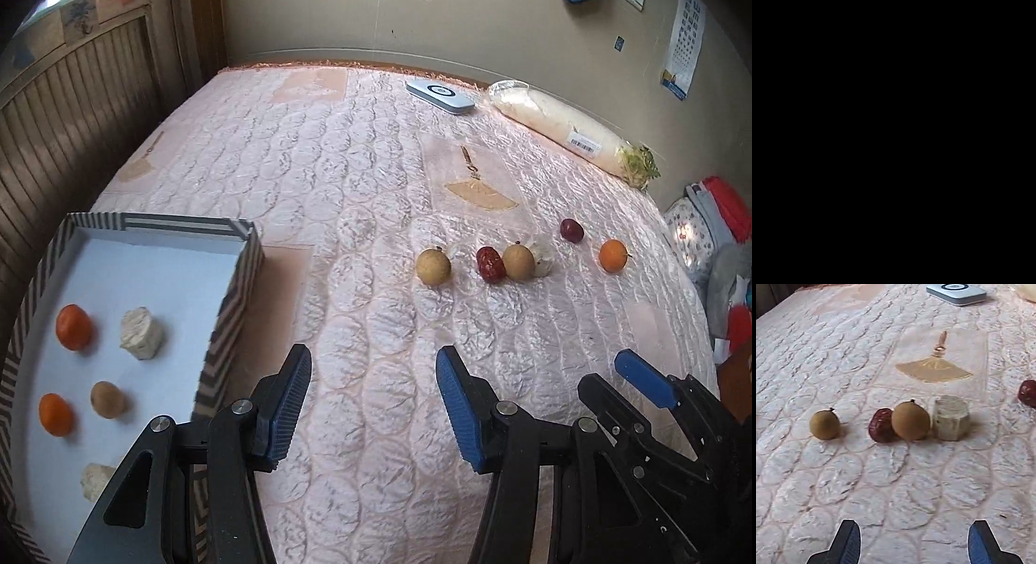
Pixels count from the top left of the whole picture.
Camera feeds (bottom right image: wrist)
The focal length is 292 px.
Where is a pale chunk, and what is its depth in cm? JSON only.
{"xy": [951, 418], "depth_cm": 19.5}
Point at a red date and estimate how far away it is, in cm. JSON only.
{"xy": [881, 424], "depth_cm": 20.6}
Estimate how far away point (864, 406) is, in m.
0.25
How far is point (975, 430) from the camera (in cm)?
20.8
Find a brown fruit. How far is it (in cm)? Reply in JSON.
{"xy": [824, 424], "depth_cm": 21.2}
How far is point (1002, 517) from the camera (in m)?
0.16
